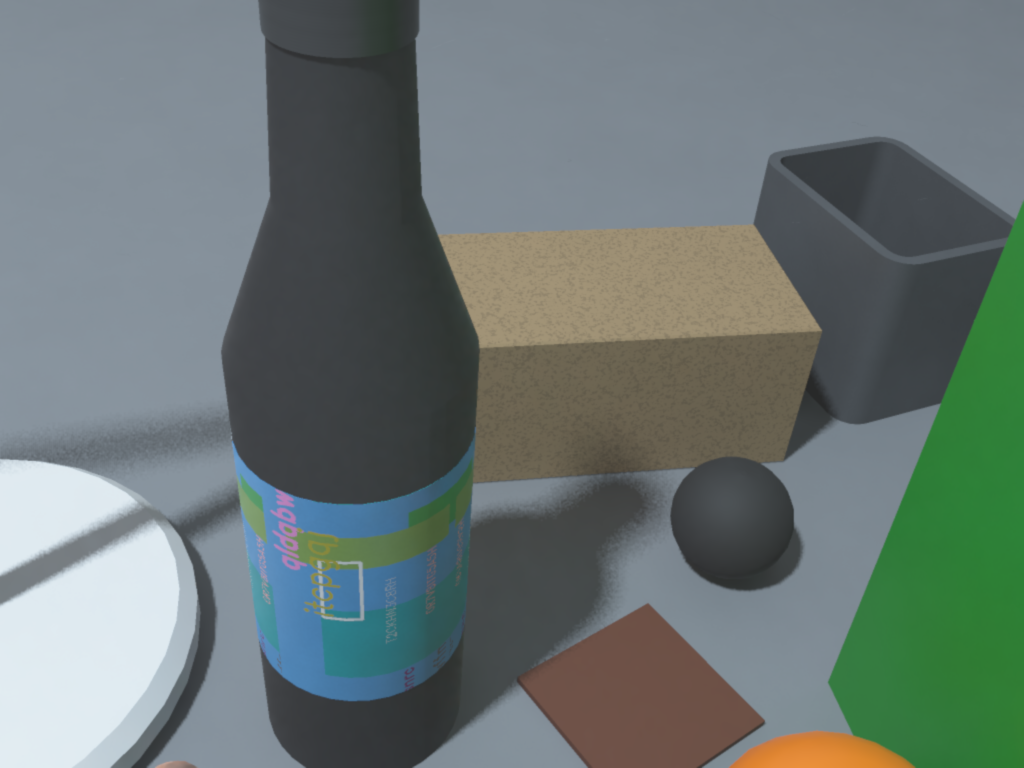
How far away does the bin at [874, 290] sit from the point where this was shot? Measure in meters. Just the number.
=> 0.423
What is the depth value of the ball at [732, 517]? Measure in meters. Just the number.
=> 0.362
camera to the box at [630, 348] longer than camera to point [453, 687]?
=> yep
